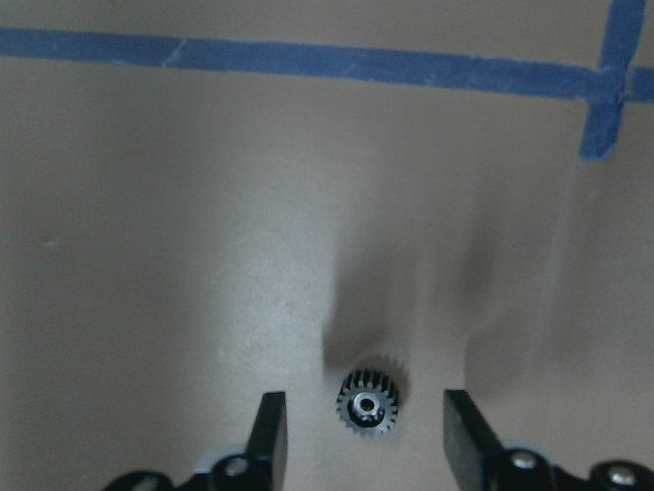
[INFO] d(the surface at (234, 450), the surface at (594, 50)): 18.8 cm
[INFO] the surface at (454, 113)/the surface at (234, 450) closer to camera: the surface at (454, 113)
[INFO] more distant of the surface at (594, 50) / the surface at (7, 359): the surface at (7, 359)
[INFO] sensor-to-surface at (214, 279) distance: 17.8 cm
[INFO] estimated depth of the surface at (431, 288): 16.3 cm
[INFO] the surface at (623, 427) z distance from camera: 15.9 cm
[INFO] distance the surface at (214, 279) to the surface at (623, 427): 15.1 cm
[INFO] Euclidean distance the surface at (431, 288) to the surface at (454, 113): 5.8 cm
